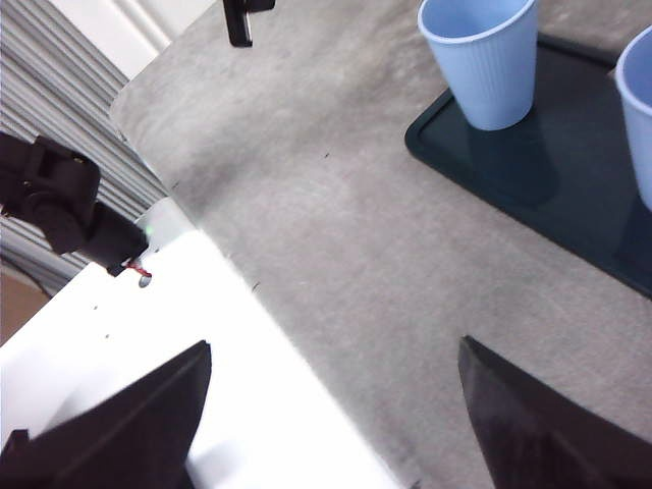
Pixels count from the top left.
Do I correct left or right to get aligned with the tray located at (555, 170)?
right
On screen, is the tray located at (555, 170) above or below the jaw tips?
above
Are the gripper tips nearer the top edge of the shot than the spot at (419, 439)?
yes
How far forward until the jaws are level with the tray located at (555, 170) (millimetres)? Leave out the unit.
243
